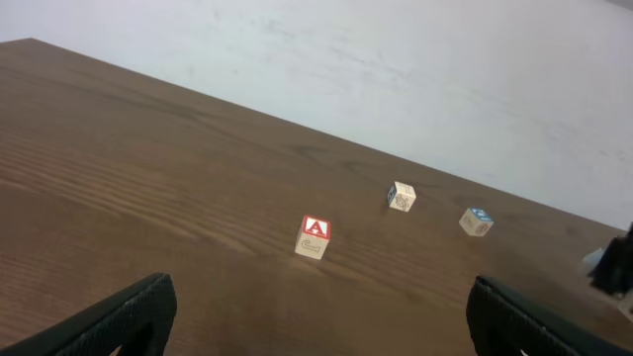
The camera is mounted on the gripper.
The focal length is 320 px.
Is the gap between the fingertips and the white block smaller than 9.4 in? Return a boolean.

False

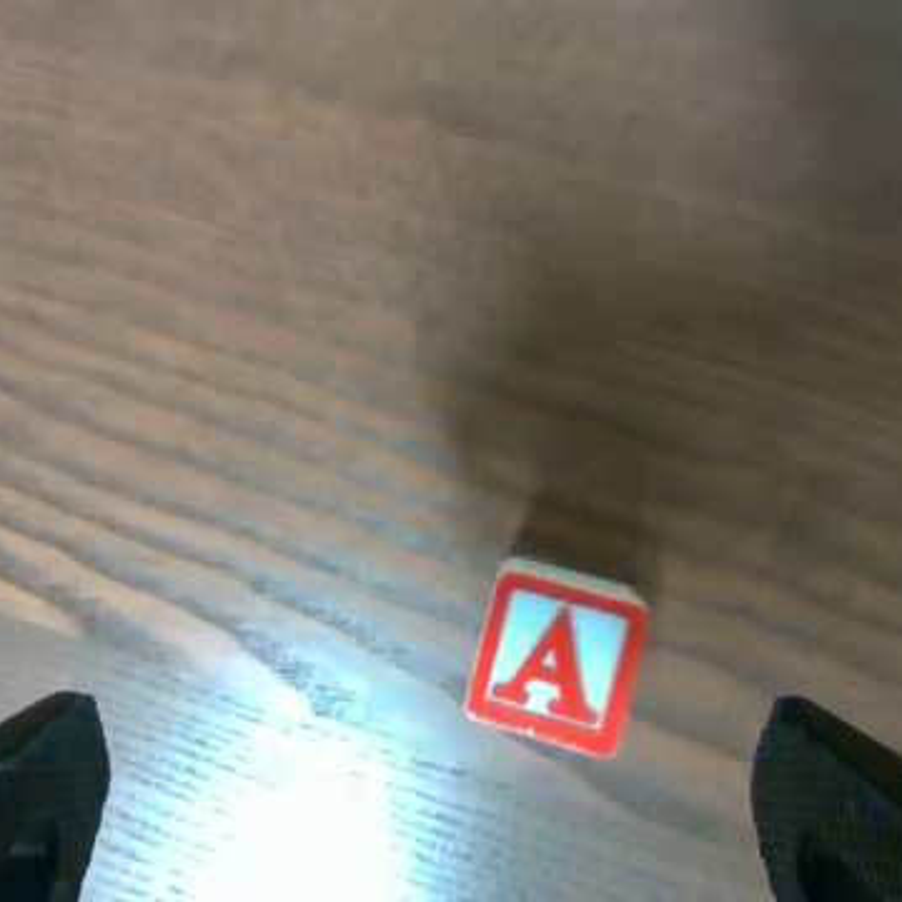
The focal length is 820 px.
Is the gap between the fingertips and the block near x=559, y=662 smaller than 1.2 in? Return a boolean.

False

